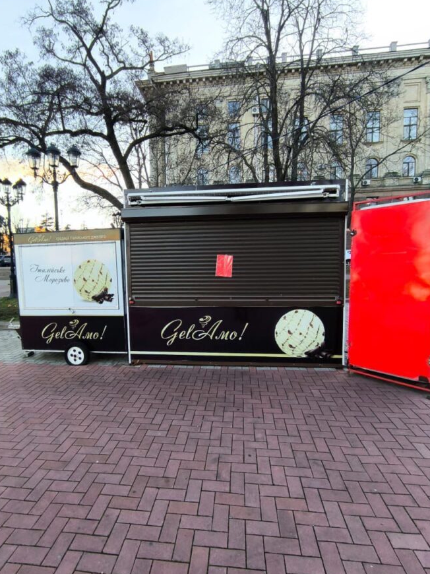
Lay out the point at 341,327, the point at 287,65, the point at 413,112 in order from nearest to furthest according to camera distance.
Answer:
1. the point at 341,327
2. the point at 287,65
3. the point at 413,112

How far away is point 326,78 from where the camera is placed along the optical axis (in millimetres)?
14874

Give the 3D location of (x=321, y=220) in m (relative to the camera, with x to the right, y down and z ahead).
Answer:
(1.65, -1.03, 5.36)

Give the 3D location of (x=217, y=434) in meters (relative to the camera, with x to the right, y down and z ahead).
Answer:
(0.03, 1.57, 3.63)

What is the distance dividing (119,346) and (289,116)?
11856 mm

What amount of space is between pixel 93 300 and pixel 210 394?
2.69 metres

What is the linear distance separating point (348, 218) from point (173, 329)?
3394mm

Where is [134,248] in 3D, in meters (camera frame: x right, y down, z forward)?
(-1.37, -0.66, 5.75)

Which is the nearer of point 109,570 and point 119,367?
point 109,570

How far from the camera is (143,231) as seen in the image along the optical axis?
5.69 metres

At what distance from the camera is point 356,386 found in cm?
495

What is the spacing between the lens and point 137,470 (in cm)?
301

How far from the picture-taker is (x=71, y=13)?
562 inches

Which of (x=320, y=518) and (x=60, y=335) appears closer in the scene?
(x=320, y=518)

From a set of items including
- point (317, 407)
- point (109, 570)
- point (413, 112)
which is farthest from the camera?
point (413, 112)

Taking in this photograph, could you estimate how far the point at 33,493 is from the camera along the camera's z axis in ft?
8.95

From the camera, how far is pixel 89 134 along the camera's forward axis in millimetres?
14816

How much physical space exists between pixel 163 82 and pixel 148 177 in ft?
17.4

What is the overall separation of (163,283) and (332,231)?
2.84 m

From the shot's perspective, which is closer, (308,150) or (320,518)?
(320,518)

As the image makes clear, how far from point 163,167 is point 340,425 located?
16.6 meters

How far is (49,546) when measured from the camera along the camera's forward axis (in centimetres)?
222

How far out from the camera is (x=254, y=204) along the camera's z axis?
536cm
